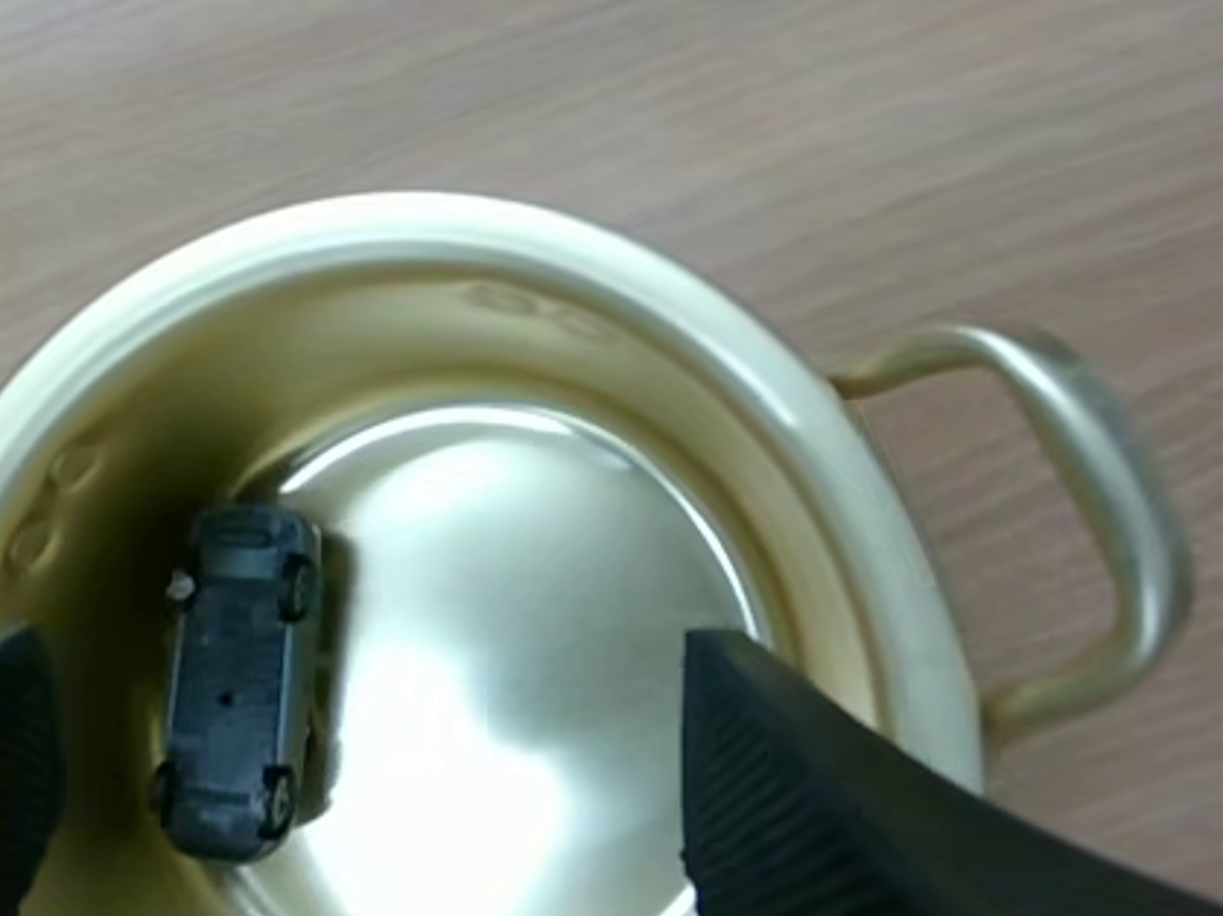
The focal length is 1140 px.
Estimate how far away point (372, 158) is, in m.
0.253
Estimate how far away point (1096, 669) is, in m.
0.206
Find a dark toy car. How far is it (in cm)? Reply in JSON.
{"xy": [240, 675], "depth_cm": 21.6}
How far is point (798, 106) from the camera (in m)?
0.237
